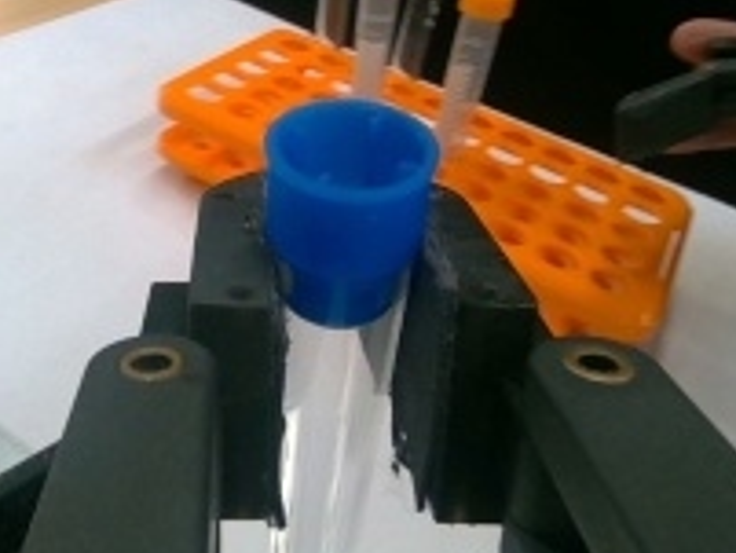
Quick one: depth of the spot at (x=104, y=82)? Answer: roughly 0.460 meters
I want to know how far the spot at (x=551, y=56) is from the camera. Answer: roughly 1.090 meters
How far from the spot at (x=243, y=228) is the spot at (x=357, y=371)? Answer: roughly 0.021 meters
